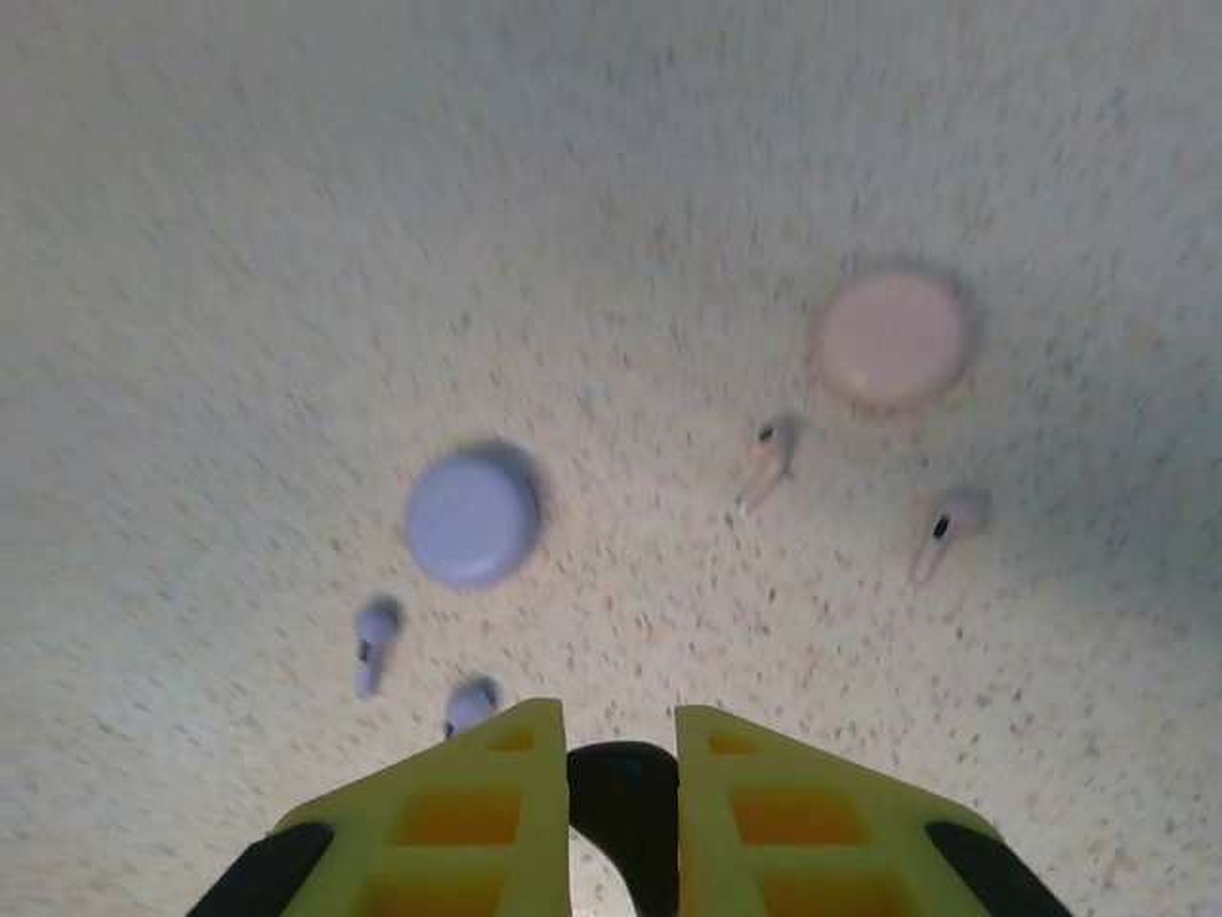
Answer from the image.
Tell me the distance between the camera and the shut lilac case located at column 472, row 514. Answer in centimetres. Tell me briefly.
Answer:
Roughly 26.6 centimetres.
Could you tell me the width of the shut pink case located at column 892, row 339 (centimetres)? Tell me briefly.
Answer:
4.9 centimetres, roughly.
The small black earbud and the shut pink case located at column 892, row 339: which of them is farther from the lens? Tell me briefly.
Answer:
Looks like the shut pink case.
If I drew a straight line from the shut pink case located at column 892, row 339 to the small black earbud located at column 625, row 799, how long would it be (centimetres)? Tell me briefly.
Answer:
Best guess: 19.7 centimetres.
